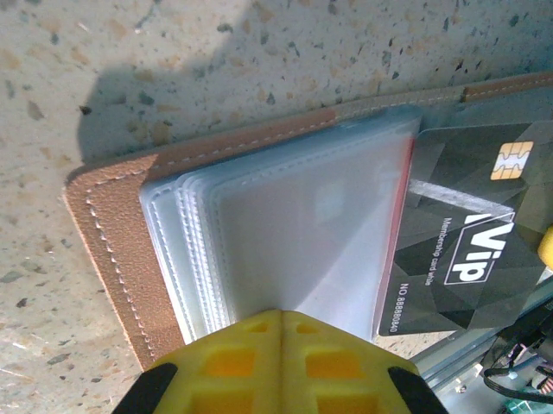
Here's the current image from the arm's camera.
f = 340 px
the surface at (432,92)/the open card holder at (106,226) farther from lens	surface at (432,92)
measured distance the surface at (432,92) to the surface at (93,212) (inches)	3.5
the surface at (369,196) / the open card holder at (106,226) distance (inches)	2.4
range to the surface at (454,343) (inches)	10.3
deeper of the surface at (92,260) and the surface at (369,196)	surface at (369,196)
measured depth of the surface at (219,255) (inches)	2.8
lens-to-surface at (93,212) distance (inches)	2.4
